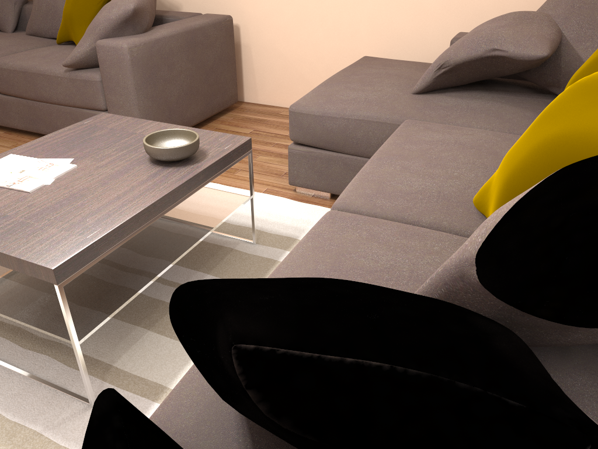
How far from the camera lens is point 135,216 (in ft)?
5.55

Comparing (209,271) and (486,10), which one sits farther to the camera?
(486,10)

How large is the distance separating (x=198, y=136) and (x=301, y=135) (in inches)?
34.6

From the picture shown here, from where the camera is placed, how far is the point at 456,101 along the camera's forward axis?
8.74ft

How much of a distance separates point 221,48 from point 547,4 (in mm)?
2286

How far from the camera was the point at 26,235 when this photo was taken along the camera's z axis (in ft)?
5.16

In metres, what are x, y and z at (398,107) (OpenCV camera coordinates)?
(0.51, -0.60, 2.64)

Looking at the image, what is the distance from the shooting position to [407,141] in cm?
223

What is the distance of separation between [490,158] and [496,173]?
21.8 inches

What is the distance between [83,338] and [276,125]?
2.76 m

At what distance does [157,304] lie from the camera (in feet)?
7.09

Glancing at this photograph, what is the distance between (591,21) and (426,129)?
108 cm

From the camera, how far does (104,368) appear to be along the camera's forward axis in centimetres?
186

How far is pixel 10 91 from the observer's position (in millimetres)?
3701

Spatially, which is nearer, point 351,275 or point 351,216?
point 351,275

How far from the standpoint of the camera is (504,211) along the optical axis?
2.89 feet

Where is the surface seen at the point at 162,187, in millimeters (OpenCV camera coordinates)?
(-492, -133, 1860)

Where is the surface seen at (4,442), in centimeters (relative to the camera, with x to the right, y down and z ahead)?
(-90, 67, 159)

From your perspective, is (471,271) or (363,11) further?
(363,11)

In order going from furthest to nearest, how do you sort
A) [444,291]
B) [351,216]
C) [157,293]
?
[157,293] → [351,216] → [444,291]

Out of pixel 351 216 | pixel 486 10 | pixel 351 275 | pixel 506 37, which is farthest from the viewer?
pixel 486 10

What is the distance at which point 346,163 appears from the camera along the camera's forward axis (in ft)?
9.19

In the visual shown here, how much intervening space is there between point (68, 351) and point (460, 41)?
2301 millimetres
